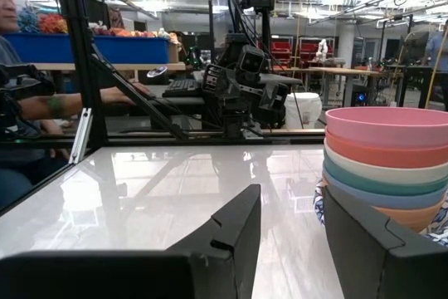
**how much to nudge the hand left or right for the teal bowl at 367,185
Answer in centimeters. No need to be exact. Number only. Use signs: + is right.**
9

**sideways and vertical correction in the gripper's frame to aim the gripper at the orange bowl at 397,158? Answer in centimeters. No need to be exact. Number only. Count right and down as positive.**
12, 4

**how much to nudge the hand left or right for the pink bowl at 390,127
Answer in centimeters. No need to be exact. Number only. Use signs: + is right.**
11

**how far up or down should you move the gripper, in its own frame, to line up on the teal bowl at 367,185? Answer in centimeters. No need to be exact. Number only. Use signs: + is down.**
7

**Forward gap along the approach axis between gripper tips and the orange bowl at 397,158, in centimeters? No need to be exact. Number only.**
14

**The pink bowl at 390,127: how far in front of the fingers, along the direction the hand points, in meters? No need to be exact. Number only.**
0.15

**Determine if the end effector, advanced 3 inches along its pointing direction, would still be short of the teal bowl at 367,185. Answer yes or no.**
Yes.

